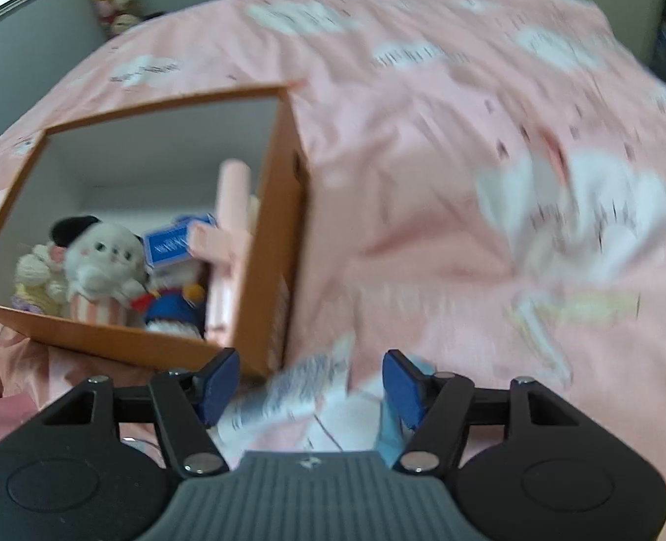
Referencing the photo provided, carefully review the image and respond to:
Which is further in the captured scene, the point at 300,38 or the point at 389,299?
the point at 300,38

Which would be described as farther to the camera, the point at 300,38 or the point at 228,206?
the point at 300,38

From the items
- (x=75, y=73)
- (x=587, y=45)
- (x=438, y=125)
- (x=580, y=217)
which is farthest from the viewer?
(x=75, y=73)

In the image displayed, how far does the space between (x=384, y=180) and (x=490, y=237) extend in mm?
102

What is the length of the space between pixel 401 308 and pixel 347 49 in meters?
0.526

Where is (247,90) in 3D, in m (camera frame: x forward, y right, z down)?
(0.275, -0.070, -0.150)

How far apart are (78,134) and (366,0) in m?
0.790

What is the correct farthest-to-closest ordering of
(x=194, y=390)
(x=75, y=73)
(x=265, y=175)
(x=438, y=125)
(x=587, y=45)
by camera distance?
(x=75, y=73), (x=587, y=45), (x=438, y=125), (x=265, y=175), (x=194, y=390)

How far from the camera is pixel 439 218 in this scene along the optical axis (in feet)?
0.920

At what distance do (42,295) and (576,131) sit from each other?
57.6 cm

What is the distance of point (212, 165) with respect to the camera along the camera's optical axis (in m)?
0.364

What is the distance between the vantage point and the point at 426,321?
22.0cm

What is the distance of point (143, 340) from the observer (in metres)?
0.198

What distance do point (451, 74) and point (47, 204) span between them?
0.534 meters

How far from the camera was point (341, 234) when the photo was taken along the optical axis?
301mm

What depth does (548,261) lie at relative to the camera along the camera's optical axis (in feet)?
0.892

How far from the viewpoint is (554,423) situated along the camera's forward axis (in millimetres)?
73

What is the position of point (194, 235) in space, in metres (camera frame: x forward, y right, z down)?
(0.244, -0.096, -0.025)

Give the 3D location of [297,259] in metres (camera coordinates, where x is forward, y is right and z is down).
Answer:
(0.304, -0.029, -0.009)

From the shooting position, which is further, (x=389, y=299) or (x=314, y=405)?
(x=389, y=299)

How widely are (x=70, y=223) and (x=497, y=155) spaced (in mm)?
394

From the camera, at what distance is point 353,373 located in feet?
0.657

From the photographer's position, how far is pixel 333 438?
16.3cm
